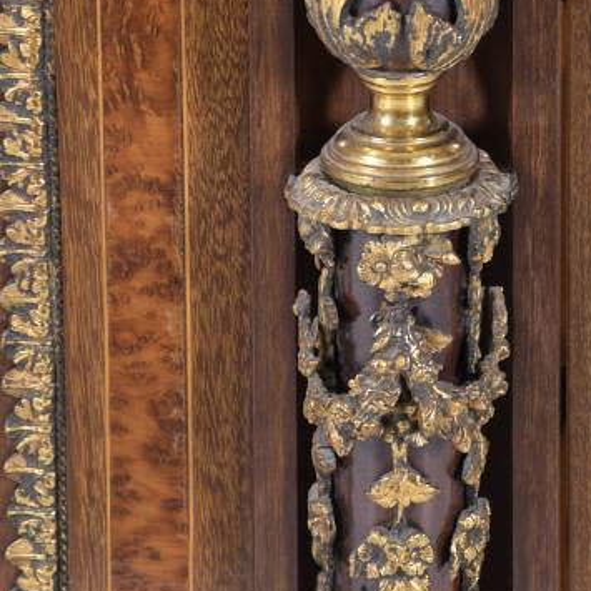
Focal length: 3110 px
Camera distance of the gilt bronze mount @ (403, 225)? About 99.4 cm.
